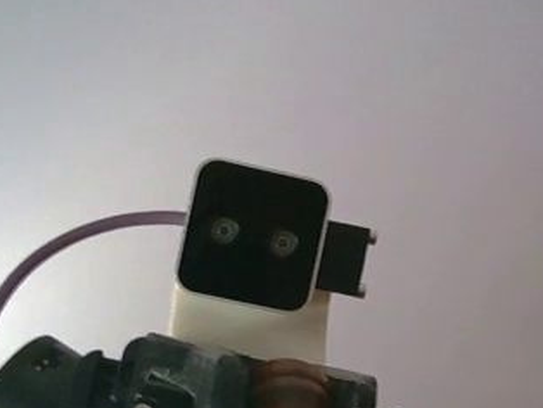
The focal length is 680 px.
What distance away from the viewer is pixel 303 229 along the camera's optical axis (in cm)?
21.0

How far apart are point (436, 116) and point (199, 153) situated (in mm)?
251

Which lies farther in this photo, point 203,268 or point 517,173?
point 517,173

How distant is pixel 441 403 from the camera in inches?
26.11

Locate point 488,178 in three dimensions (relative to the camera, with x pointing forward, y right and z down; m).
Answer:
(0.703, 0.225, -0.025)

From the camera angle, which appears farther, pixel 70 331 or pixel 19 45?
pixel 19 45

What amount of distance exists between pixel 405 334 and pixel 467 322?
0.213ft

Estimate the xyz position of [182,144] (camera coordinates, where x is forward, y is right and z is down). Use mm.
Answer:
(728, -93, -61)

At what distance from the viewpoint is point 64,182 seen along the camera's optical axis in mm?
728

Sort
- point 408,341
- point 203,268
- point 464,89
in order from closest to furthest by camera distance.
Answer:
point 203,268 → point 408,341 → point 464,89

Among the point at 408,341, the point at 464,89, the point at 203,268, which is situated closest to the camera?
the point at 203,268

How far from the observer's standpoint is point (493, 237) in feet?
2.267

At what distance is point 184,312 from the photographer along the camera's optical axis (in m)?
0.210

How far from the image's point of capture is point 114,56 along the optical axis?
0.749 meters

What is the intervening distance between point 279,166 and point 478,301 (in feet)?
0.813

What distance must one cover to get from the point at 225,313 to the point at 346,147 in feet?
1.719

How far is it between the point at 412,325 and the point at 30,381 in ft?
1.617

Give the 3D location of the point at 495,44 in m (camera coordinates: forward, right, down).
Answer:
(0.728, 0.236, -0.167)

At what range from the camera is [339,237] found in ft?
0.697

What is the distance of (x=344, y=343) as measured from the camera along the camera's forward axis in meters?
0.681

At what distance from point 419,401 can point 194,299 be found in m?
0.516

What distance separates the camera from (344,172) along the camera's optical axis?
71.3 centimetres
